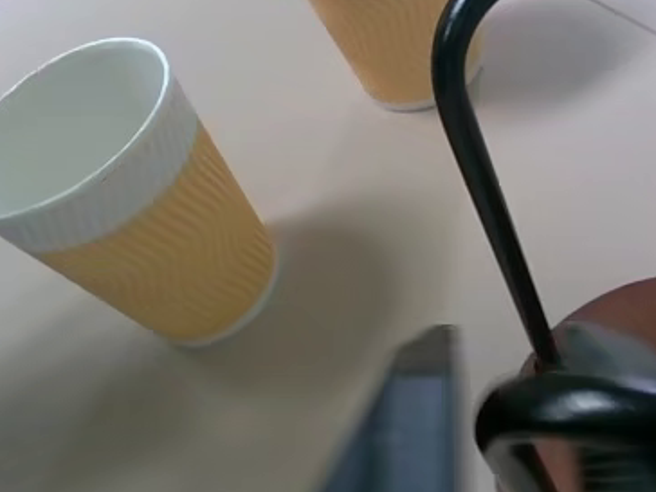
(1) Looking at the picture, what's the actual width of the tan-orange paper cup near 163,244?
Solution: I'd say 6.7 centimeters.
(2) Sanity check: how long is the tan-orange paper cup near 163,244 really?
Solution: About 10.7 centimeters.
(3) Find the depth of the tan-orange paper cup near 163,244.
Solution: Around 22.2 centimeters.
